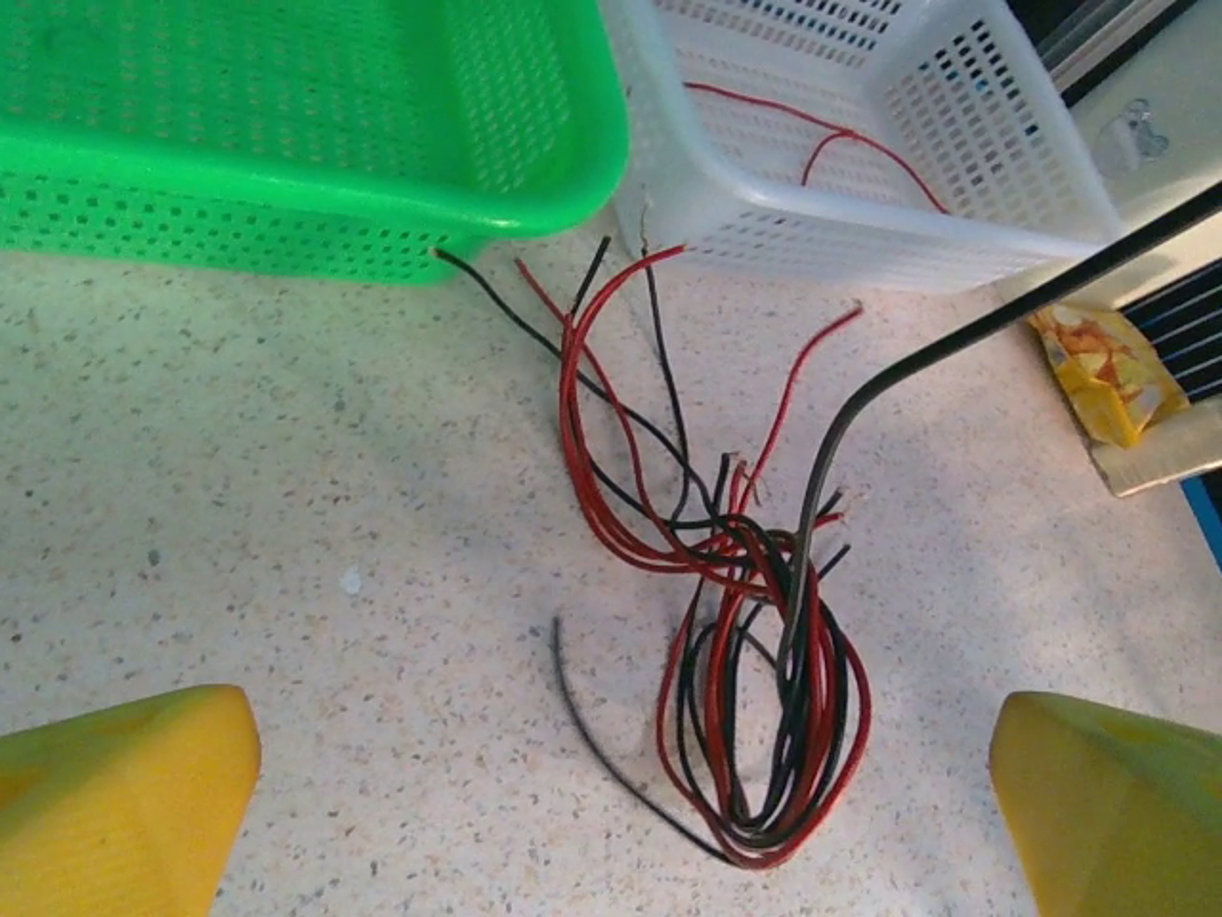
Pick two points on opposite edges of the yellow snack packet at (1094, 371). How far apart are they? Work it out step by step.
True size ≈ 6.8 cm
Endpoints: (1066, 391), (1143, 338)
Apparent size = √((1143 − 1066)² + (391 − 338)²) = 93 px
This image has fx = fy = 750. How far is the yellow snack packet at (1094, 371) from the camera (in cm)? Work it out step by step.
Depth = focal length × true size / apparent size = 750 × 6.8 / 93 = 54.8 cm
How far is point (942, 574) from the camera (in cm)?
41.9
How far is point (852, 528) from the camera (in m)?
0.399
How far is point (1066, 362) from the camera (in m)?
0.536
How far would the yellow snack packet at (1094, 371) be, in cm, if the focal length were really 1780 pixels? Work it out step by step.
Depth = focal length × true size / apparent size = 1780 × 6.8 / 93 = 130.2 cm
